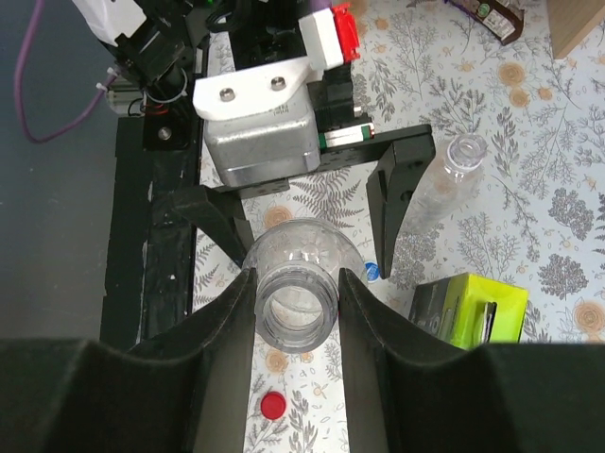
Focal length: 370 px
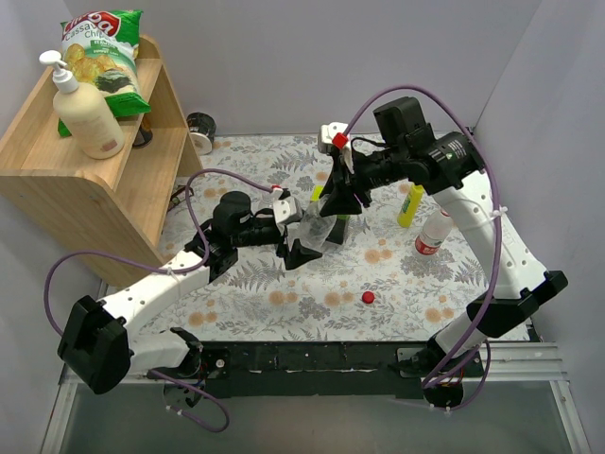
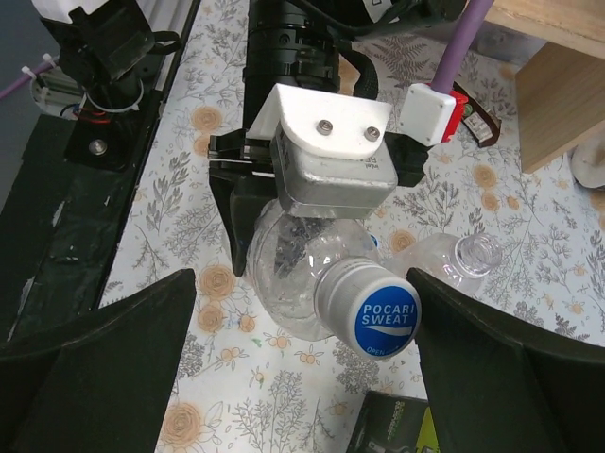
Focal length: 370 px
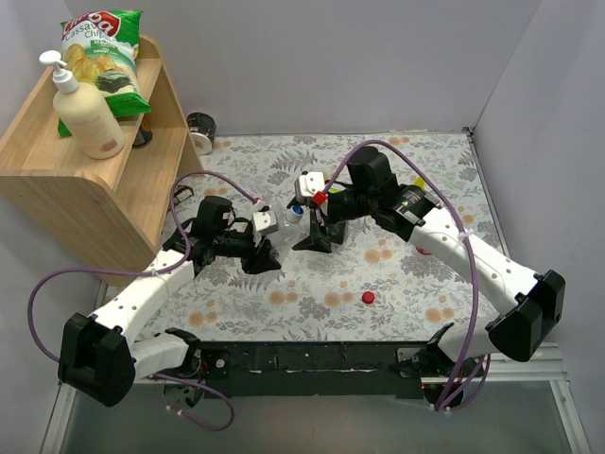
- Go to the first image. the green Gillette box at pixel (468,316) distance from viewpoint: 31 cm
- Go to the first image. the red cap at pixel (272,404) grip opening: 3 cm
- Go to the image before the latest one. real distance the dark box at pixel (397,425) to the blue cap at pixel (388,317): 24 cm
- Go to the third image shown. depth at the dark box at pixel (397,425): 31 cm
